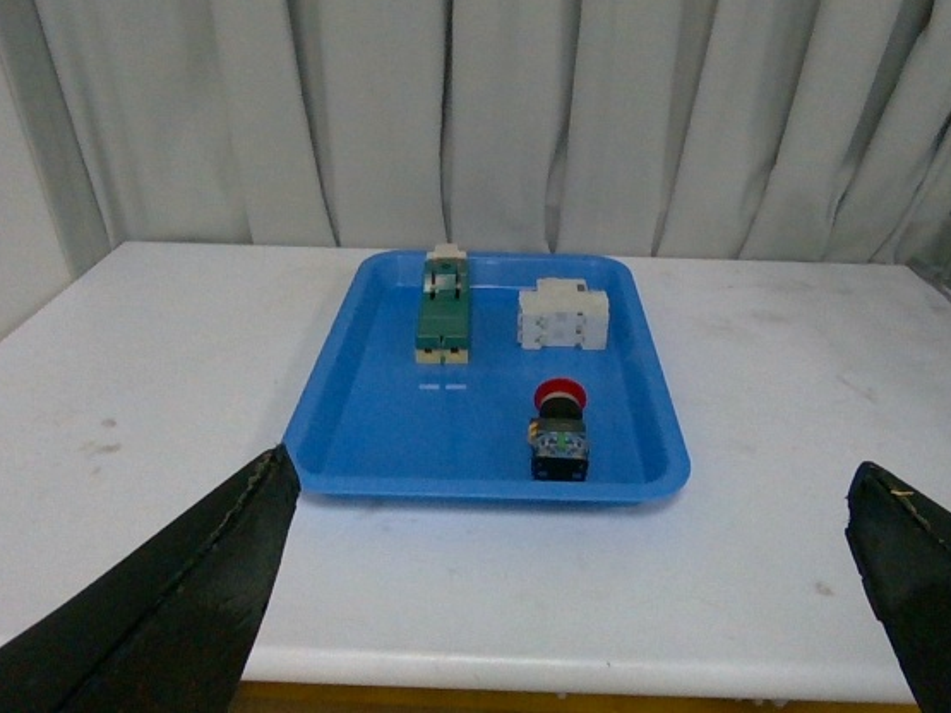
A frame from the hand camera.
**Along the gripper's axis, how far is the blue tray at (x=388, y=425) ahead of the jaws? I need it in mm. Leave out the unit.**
317

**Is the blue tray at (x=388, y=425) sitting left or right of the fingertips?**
left

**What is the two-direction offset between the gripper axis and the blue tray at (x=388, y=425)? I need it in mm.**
left: 91, down: 255

